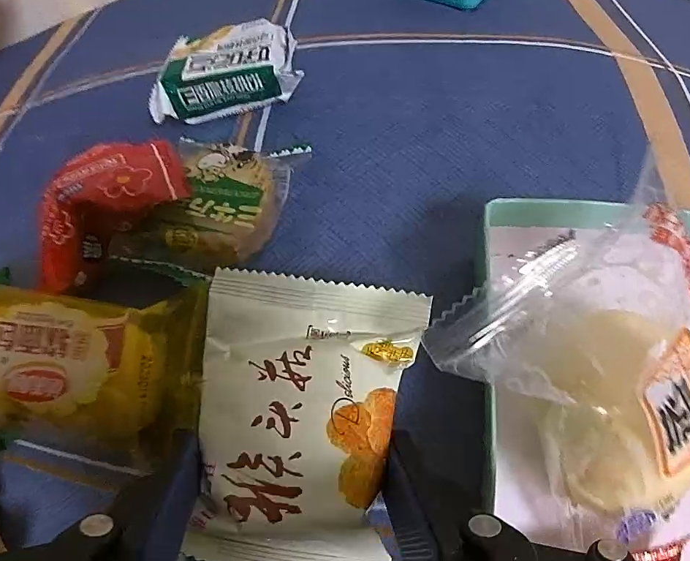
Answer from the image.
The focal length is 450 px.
[request] How far is the point at (244, 551) from me, looking through this camera?
1) 0.104 metres
2) 0.219 metres
3) 0.023 metres
4) 0.049 metres
[reply] 1
[request] What's the range from the camera to the point at (31, 219)?
1) 0.293 metres
2) 0.432 metres
3) 0.199 metres
4) 0.636 metres
[reply] 3
[request] What is the distance between the camera and the point at (479, 262)?
1) 0.139 metres
2) 0.204 metres
[reply] 1
[request] Checking: how far is the point at (587, 153) from my camera right now?
1) 0.334 metres
2) 0.176 metres
[reply] 2
[request] What distance separates the point at (486, 311) from the camera?
1) 0.032 metres
2) 0.113 metres
3) 0.060 metres
[reply] 2
[request] I'd like to know the distance between the point at (486, 311) and the point at (587, 153).
1) 0.116 metres
2) 0.029 metres
3) 0.058 metres
4) 0.015 metres
[reply] 1
